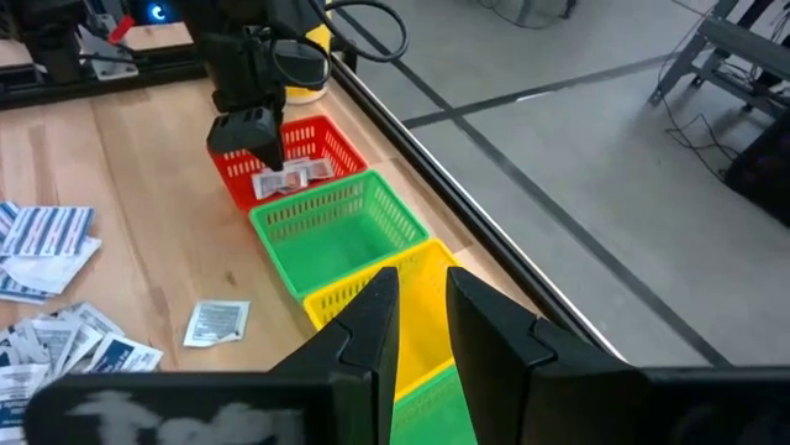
Input: Determine the physical width of the white packet at pixel <217, 320>.
1) 50 mm
2) 33 mm
Output: 1
Input: the depth at the white packet at pixel <217, 320>?
1) 709 mm
2) 1321 mm
3) 381 mm
Output: 3
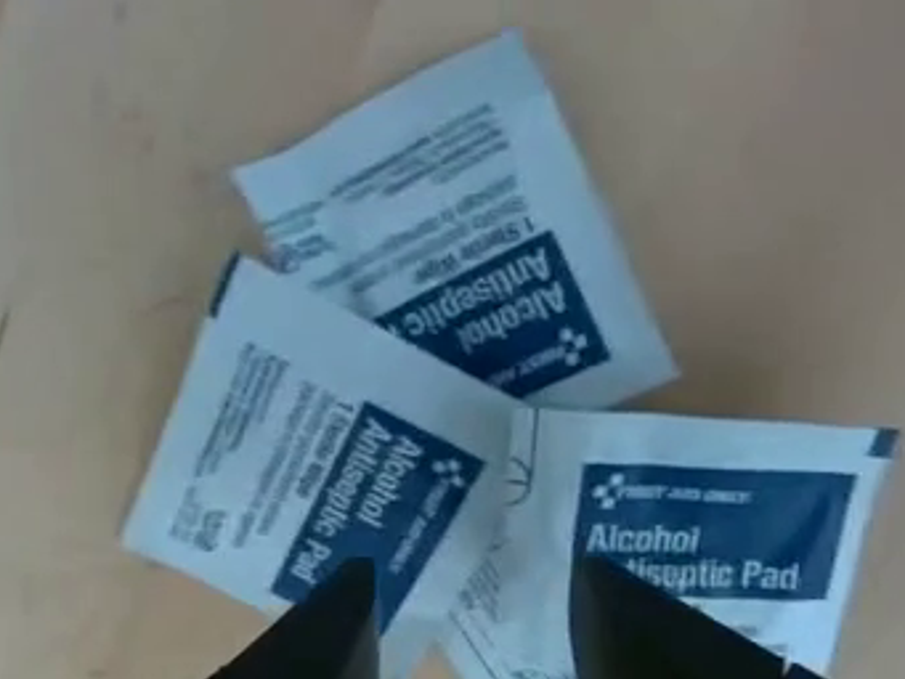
Input: Determine the physical width of the white sachet at pixel <431, 210>.
1) 23 mm
2) 15 mm
3) 34 mm
Output: 3
Input: the depth at the white sachet at pixel <431, 210>?
1) 112 mm
2) 57 mm
Output: 1
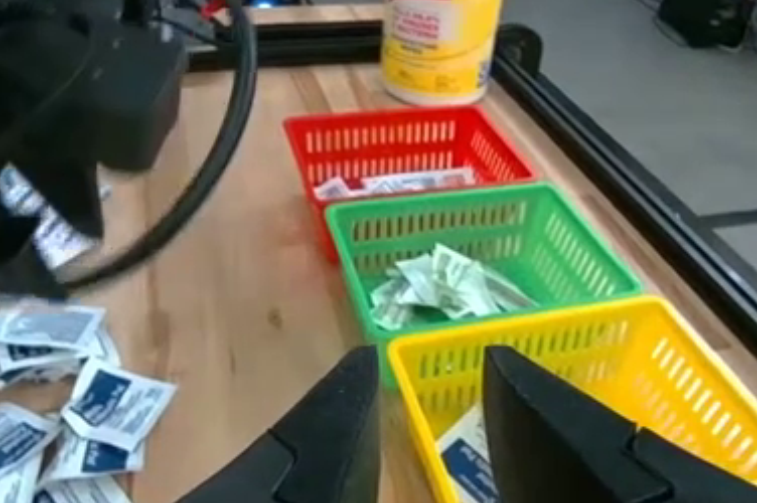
Input: the depth at the white packet at pixel <119, 401>?
1) 219 mm
2) 334 mm
Output: 2
